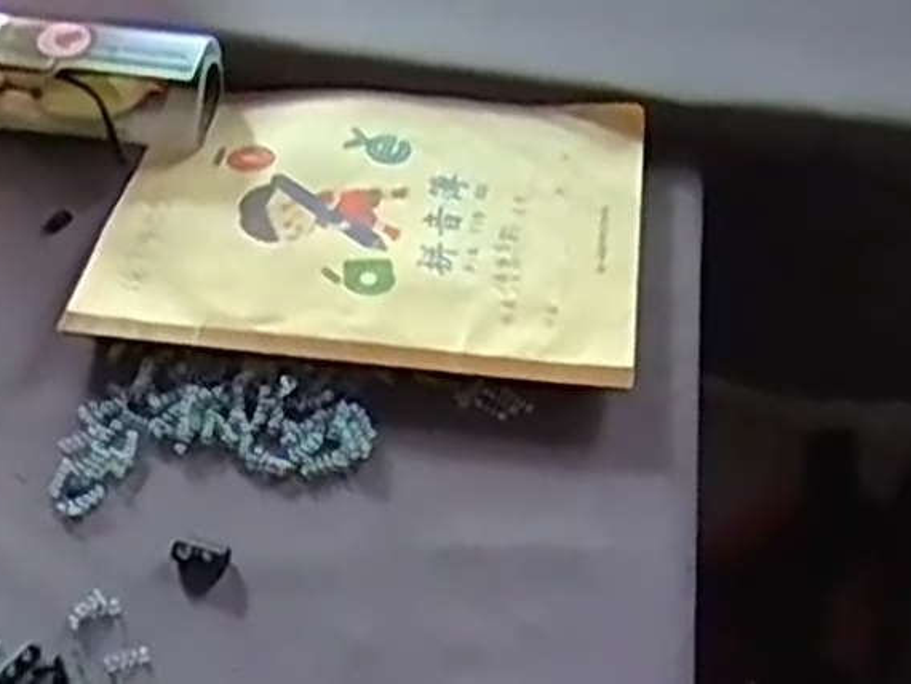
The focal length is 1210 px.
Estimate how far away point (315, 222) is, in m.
0.472
